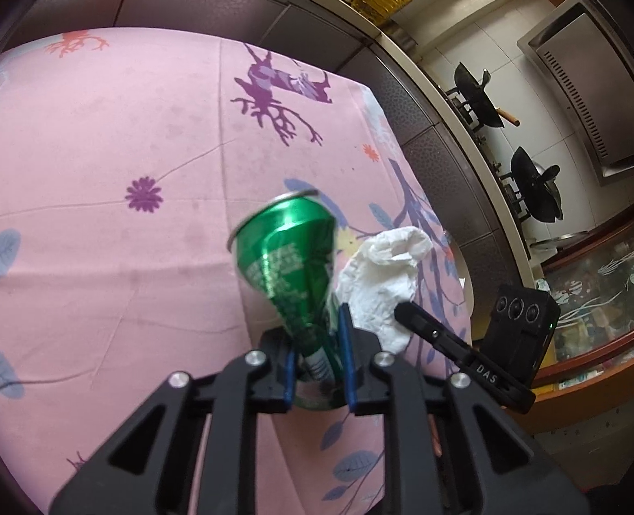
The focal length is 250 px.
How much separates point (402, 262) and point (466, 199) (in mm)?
633

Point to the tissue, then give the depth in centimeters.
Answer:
(379, 276), 19.1 centimeters

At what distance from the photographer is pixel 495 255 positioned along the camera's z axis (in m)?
0.653

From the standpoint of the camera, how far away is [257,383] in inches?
2.95

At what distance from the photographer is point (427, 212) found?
37.6 centimetres

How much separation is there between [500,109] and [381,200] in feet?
2.538

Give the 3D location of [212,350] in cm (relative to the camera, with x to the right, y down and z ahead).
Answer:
(-6.0, 5.3, 12.7)

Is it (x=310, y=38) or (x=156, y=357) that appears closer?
(x=156, y=357)

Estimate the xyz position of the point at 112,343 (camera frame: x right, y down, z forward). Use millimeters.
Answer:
(-106, 45, 92)

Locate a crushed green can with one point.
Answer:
(292, 276)

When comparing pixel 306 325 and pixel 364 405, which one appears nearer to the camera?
pixel 364 405

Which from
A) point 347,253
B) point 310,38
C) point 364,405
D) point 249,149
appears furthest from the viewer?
point 310,38

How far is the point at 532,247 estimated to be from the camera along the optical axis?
752mm

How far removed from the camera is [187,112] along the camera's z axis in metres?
0.163

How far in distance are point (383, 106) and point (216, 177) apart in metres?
0.750

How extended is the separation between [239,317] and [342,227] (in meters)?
0.130

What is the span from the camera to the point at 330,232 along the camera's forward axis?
105mm

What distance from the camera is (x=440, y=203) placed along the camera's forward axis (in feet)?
2.349

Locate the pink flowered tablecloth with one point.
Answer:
(110,158)

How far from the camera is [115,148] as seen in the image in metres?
0.117
